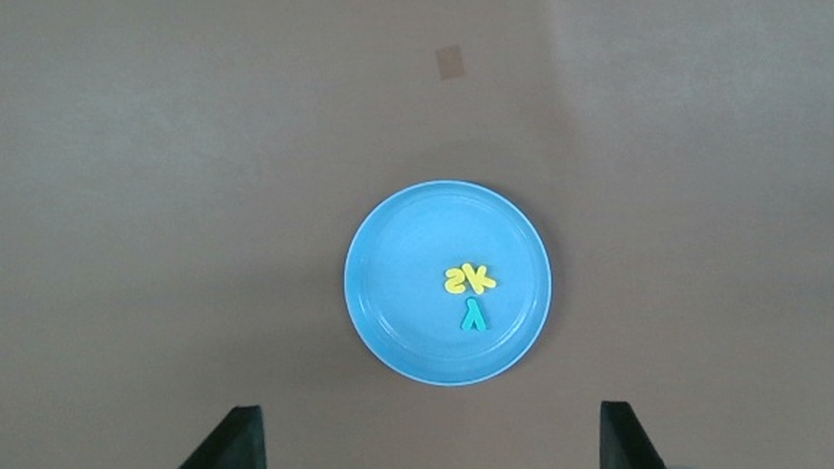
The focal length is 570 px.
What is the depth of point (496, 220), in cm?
54.8
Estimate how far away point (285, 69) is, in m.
0.558
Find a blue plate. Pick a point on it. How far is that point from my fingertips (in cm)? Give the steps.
Where the fingertips would meet: at (435, 414), depth: about 16.4 cm
Blue plate: at (447, 321), depth: about 56.0 cm
Forward = object depth - fingertip depth = 56.0 - 16.4 = 39.6 cm
Right of the fingertips: about -1.2 cm
Down from the fingertips: about 5.8 cm
Total distance = sqrt(forward^2 + right^2 + down^2) = sqrt(39.6^2 + (-1.2)^2 + 5.8^2) = 40.0 cm
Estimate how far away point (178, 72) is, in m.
0.566
